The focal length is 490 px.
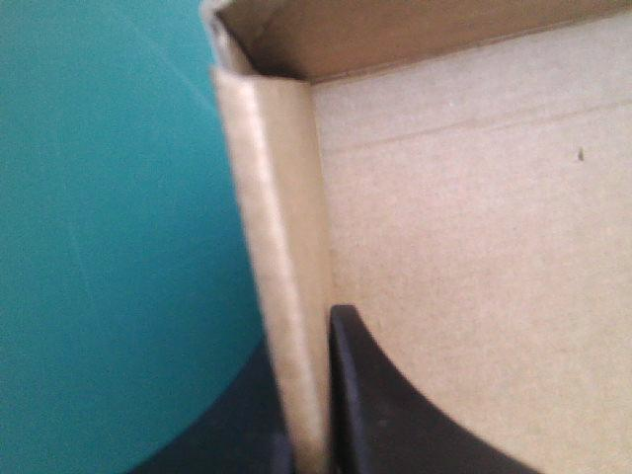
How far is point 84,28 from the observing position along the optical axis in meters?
0.19

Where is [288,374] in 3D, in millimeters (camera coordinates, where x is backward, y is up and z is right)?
(-75, -25, -4)

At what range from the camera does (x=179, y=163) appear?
193mm

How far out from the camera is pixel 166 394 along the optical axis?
0.20m

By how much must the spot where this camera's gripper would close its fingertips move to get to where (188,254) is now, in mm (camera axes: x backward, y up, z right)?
(-75, 15, -51)

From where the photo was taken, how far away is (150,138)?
7.60 inches

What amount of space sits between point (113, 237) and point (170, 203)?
2.7 cm

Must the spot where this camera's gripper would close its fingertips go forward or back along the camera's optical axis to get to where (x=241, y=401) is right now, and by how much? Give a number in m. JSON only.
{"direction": "back", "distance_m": 0.043}

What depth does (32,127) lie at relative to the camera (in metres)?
0.20

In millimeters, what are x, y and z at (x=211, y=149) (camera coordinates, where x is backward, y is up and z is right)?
(-191, 25, -39)

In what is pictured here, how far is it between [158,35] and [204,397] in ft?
0.47

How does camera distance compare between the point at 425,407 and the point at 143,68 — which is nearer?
the point at 425,407

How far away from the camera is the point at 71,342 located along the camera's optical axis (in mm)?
202

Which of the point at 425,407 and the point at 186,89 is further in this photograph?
the point at 186,89

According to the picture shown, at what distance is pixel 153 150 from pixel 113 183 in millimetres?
21

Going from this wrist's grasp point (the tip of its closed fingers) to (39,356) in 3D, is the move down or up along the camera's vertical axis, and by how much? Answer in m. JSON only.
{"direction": "down", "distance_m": 0.028}

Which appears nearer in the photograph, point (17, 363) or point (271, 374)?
point (271, 374)

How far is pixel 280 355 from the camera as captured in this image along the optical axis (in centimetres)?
7.5

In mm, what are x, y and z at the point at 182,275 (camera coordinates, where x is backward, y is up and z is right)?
(-195, -25, -52)

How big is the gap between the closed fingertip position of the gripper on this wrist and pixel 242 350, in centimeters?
8.4

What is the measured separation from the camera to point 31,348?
203mm

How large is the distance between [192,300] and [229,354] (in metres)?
0.03

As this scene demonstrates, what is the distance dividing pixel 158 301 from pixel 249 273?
3.9 cm

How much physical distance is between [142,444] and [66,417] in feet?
0.11

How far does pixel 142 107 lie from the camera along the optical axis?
192mm
